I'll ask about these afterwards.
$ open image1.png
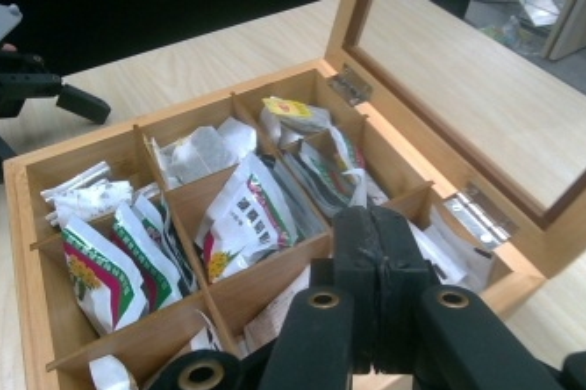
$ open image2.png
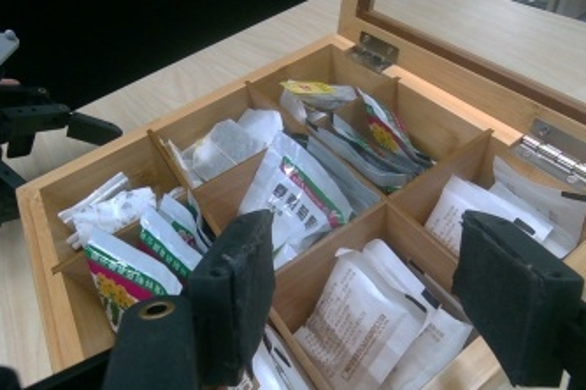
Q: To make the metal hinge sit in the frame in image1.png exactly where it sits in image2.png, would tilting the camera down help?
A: yes
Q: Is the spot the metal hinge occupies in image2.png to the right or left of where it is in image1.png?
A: left
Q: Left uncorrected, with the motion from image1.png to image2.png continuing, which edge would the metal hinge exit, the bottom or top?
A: top
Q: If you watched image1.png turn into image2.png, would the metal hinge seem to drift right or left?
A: left
